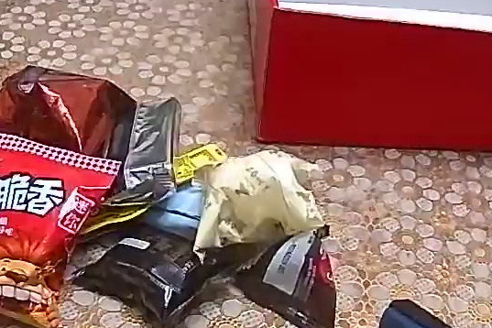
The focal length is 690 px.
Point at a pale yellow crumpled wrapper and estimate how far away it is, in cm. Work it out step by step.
Position in the image: (255, 198)
Edges: (204, 211), (308, 189)
Size in the image = √((308 - 204)² + (211 - 189)²) = 106 px
Real size ≈ 5.6 cm
Distance from the camera = focal length × real size / size in the image = 690 × 5.6 / 106 = 36.5 cm
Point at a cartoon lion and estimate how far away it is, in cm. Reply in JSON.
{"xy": [11, 277], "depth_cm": 35.2}
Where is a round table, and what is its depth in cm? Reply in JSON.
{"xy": [442, 230], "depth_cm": 41.5}
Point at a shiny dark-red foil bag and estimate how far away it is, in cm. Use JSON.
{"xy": [58, 106], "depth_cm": 44.2}
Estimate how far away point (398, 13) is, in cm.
61.9
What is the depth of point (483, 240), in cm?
40.6
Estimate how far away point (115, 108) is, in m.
0.47
